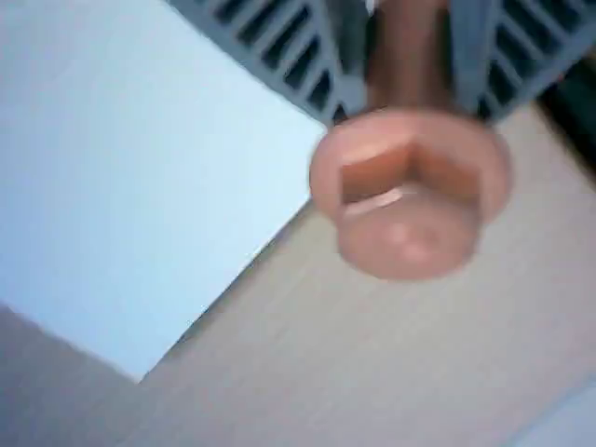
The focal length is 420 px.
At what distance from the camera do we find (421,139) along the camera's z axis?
66 mm

